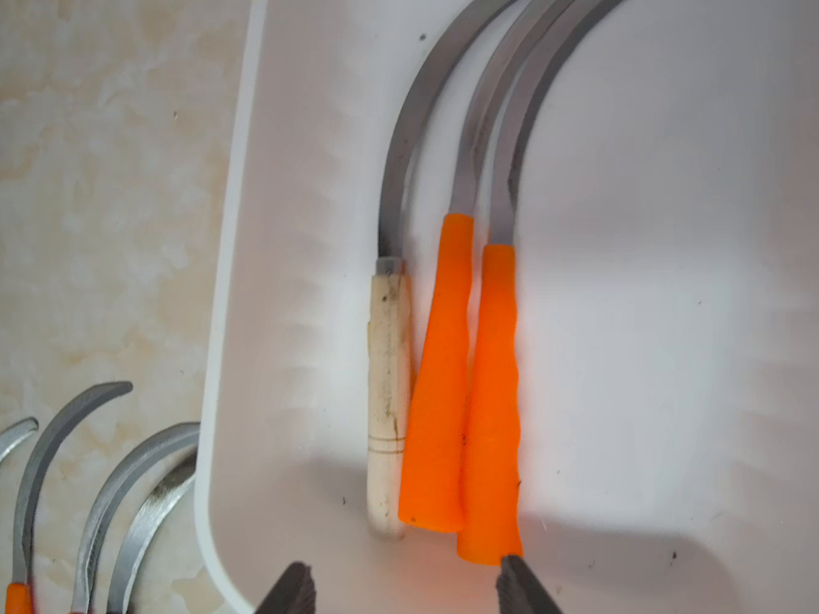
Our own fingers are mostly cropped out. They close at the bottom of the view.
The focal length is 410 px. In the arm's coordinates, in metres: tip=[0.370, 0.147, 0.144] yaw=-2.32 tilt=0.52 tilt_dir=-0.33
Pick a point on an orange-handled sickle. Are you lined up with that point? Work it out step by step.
Orange-handled sickle: pixel (430, 477)
Going straight down, the gripper lands at: (458, 472)
Offset right in the image: about -0.014 m
Offset up in the image: about -0.003 m
Image right, in the arm's axes = (cos(yaw), sin(yaw)) = (cos(-2.32), sin(-2.32)) = (-0.681, -0.732)
Image up, in the arm's axes = (-sin(yaw), cos(yaw)) = (0.732, -0.681)
Move = offset right * image right + offset up * image up = -0.014 * (-0.681, -0.732) + (-0.003) * (0.732, -0.681) = (0.007, 0.012) m
Goal = tip + move = (0.370, 0.147) + (0.007, 0.012) = (0.377, 0.159) m
Length of the move = sqrt(0.007^2 + 0.012^2) = 0.014 m
Lined up (within 0.02 m)? 0.014 < 0.02, so yes
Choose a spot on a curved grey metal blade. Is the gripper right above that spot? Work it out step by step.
Curved grey metal blade: pixel (106, 391)
Going straight down, the gripper lands at: (458, 472)
Offset right in the image: about -0.240 m
Offset up in the image: about 0.027 m
Image right, in the arm's axes = (cos(yaw), sin(yaw)) = (cos(-2.32), sin(-2.32)) = (-0.681, -0.732)
Image up, in the arm's axes = (-sin(yaw), cos(yaw)) = (0.732, -0.681)
Move = offset right * image right + offset up * image up = -0.240 * (-0.681, -0.732) + 0.027 * (0.732, -0.681) = (0.183, 0.157) m
Goal = tip + move = (0.370, 0.147) + (0.183, 0.157) = (0.553, 0.304) m
Length of the move = sqrt(0.183^2 + 0.157^2) = 0.241 m
Lined up (within 0.02 m)? 0.241 >= 0.02, so no
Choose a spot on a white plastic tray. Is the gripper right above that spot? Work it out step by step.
White plastic tray: pixel (763, 216)
Going straight down, the gripper lands at: (458, 472)
Offset right in the image: about 0.132 m
Offset up in the image: about 0.111 m
Image right, in the arm's axes = (cos(yaw), sin(yaw)) = (cos(-2.32), sin(-2.32)) = (-0.681, -0.732)
Image up, in the arm's axes = (-sin(yaw), cos(yaw)) = (0.732, -0.681)
Move = offset right * image right + offset up * image up = 0.132 * (-0.681, -0.732) + 0.111 * (0.732, -0.681) = (-0.009, -0.172) m
Goal = tip + move = (0.370, 0.147) + (-0.009, -0.172) = (0.361, -0.025) m
Length of the move = sqrt((-0.009)^2 + (-0.172)^2) = 0.172 m
Lined up (within 0.02 m)? 0.172 >= 0.02, so no
